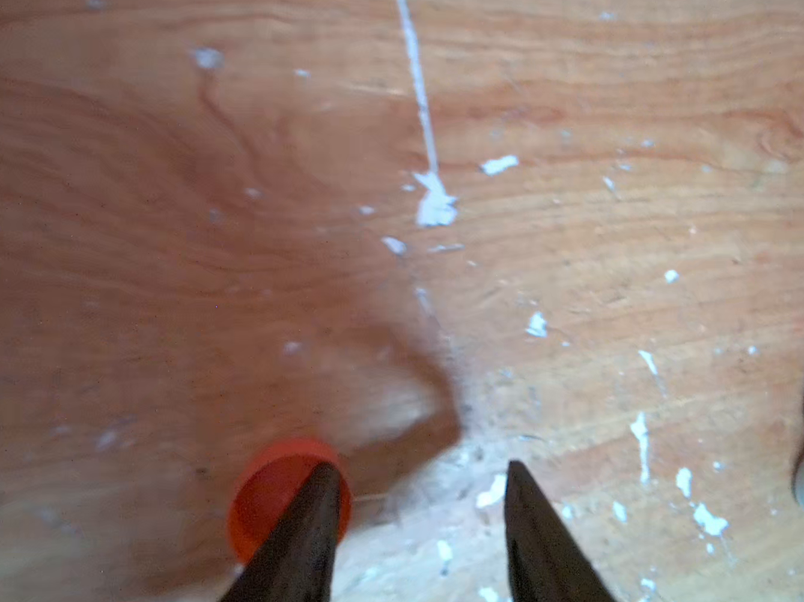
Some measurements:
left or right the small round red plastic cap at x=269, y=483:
Left.
